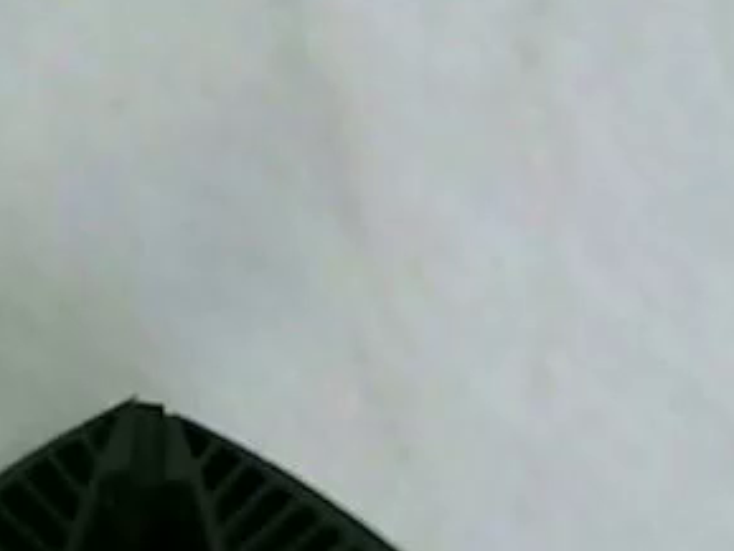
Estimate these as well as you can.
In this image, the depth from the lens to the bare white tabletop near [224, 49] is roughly 12.9 cm.
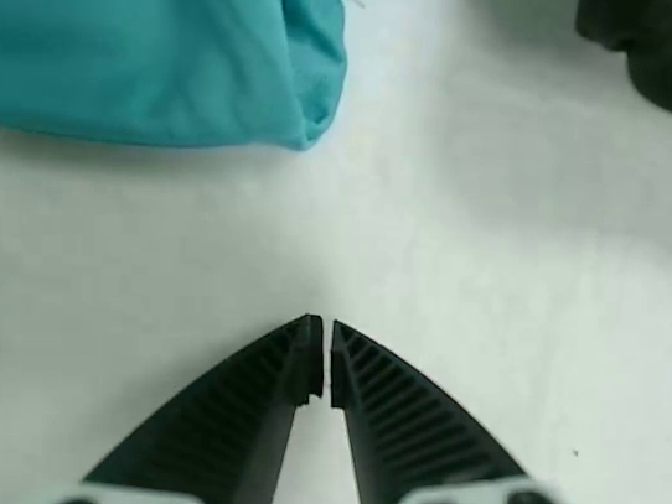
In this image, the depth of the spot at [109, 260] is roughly 12.2 cm.
